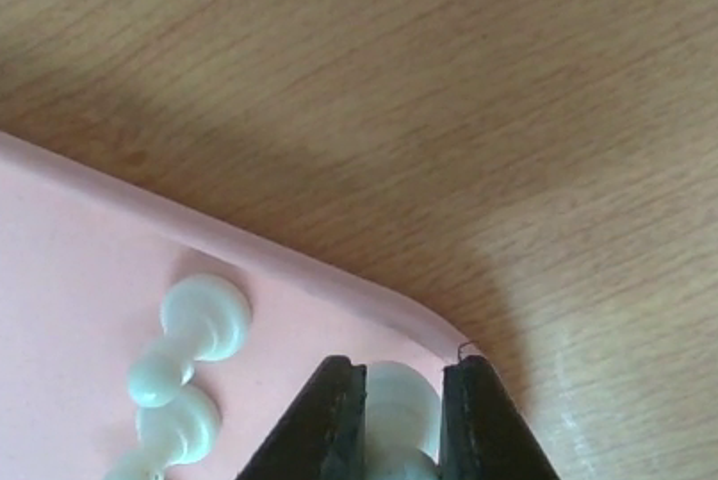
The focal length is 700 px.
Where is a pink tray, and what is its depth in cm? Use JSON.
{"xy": [2, 273], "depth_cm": 13.2}
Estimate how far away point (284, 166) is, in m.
0.117
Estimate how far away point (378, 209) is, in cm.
11.6
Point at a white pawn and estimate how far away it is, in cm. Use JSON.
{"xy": [205, 314], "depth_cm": 11.8}
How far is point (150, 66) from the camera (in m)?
0.117
